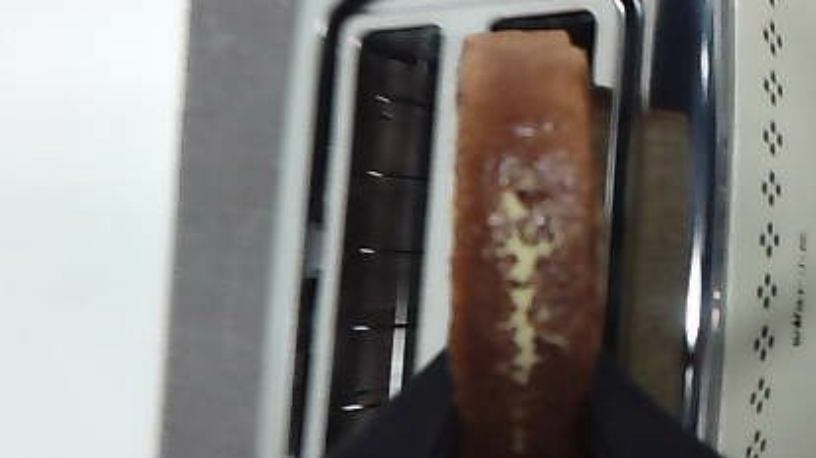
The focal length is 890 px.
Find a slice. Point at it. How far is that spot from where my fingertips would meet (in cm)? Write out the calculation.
Where the fingertips would meet: at (520, 352), depth ≈ 13.3 cm
Slice: at (528, 289), depth ≈ 9.8 cm
Forward = object depth - fingertip depth = 9.8 - 13.3 = -3.5 cm
Right of the fingertips ≈ 0.1 cm
Down from the fingertips ≈ -1.4 cm
Distance = √(forward² + right² + down²) = √((-3.5)² + 0.1² + (-1.4)²) = 3.8 cm
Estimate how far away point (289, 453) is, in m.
0.297
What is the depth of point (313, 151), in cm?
30.2
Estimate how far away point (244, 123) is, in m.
0.614
